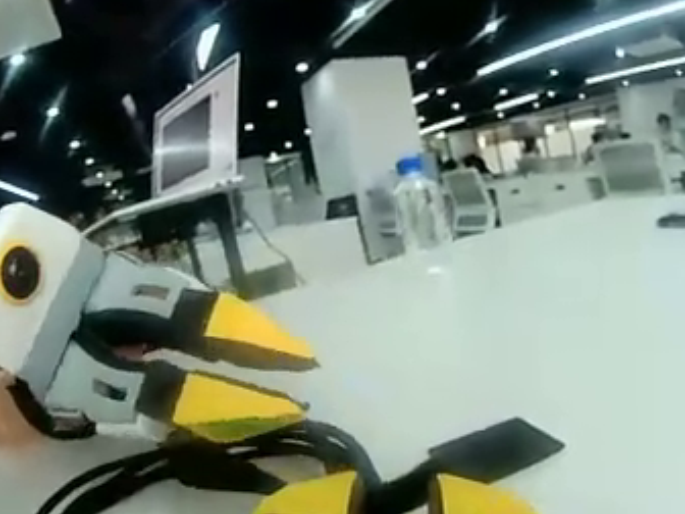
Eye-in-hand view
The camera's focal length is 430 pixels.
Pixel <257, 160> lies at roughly 545.5 centimeters from the camera.
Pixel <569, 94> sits 473.0 centimeters from the camera.
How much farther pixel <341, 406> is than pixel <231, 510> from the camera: 7.7 centimeters.
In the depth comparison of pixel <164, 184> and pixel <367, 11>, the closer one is pixel <164, 184>.
